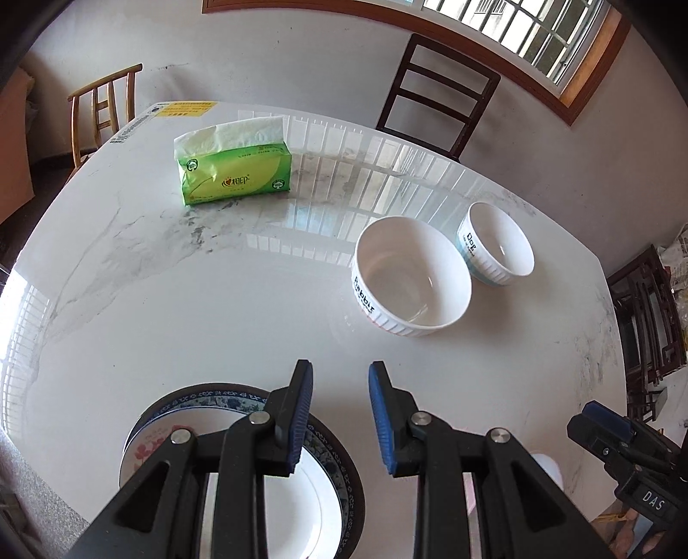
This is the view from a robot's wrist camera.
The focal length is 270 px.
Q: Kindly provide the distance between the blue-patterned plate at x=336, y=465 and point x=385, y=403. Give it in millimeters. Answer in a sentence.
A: A straight line from the blue-patterned plate at x=336, y=465 to point x=385, y=403 would be 125 mm long.
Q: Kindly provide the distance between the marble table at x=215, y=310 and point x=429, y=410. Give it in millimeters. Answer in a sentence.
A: A straight line from the marble table at x=215, y=310 to point x=429, y=410 would be 229 mm long.
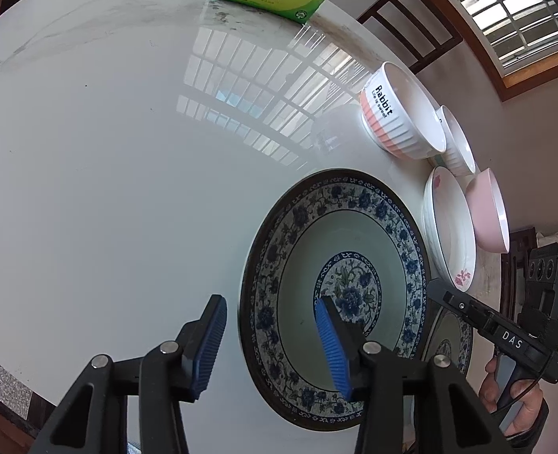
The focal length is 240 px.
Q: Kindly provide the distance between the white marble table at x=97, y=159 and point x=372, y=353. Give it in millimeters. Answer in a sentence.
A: A straight line from the white marble table at x=97, y=159 to point x=372, y=353 would be 171 mm long.
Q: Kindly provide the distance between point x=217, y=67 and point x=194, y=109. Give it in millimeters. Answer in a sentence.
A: A straight line from point x=217, y=67 to point x=194, y=109 would be 55 mm long.
